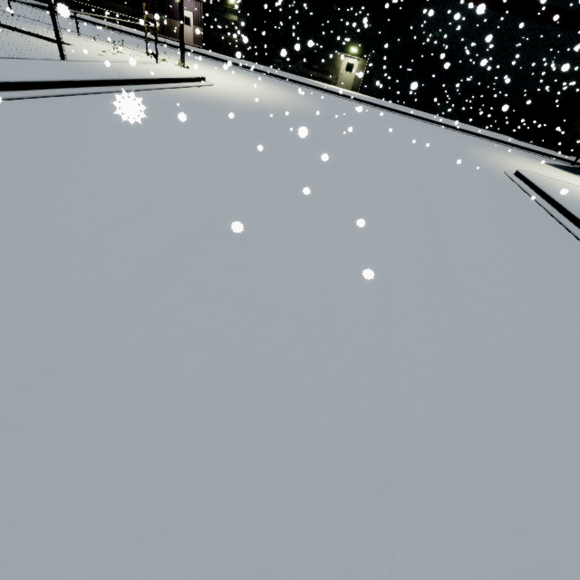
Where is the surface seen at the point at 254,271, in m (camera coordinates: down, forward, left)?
(-0.25, 3.84, 0.47)

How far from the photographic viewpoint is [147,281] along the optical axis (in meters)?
3.29

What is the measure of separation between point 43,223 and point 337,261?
394 centimetres

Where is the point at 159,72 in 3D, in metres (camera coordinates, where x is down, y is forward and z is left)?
(-9.48, 12.62, 5.70)

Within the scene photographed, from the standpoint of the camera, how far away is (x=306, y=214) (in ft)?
18.1

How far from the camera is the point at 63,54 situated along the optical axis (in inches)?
399

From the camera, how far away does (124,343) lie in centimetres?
263

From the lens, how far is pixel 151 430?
2131mm

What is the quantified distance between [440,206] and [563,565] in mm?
7270

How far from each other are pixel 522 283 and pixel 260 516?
5.77 meters

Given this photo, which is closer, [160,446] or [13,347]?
[160,446]

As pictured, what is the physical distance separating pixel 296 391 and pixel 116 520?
1490 millimetres

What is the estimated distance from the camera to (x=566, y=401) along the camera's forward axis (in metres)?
3.26

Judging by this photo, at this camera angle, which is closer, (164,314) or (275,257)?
(164,314)

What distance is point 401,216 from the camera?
6.46 meters

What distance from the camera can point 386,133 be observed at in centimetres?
1468

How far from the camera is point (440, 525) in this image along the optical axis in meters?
2.07

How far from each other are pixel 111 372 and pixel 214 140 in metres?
7.10

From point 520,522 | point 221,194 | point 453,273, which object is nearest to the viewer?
point 520,522

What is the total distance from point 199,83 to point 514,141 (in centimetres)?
2450

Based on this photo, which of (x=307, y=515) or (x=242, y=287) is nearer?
(x=307, y=515)

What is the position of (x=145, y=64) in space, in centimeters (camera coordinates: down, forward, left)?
(-1034, 1331, 664)

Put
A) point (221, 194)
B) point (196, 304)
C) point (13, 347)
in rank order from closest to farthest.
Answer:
point (13, 347) < point (196, 304) < point (221, 194)
